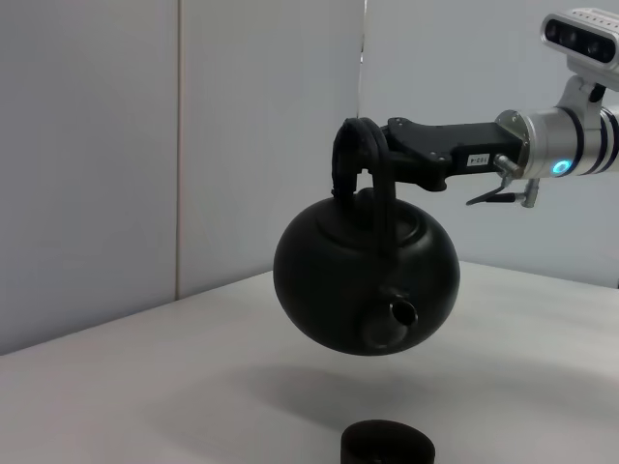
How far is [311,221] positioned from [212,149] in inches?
12.12

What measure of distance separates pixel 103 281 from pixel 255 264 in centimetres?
24.1

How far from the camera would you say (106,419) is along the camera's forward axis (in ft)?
1.283

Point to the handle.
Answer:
(340, 159)

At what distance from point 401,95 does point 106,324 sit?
0.564 meters

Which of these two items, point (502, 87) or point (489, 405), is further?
point (502, 87)

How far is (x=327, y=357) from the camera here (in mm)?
507

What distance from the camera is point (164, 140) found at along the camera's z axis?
0.593 m

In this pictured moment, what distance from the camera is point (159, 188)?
0.596 m

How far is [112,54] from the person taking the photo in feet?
1.717

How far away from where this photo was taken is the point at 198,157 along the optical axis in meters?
0.638

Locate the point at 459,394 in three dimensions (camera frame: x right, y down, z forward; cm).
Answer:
(11.9, 12.2, 45.0)

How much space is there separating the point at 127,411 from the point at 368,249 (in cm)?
20.0

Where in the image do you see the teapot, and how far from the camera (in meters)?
[367,280], 0.348 meters

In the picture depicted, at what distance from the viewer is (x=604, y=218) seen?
2.593ft

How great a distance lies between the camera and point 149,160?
1.900ft

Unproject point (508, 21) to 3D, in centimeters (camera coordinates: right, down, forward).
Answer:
(28.0, -29.0, 81.0)

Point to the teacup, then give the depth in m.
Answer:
(387,446), 0.343 m

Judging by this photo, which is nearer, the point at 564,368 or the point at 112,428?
the point at 112,428
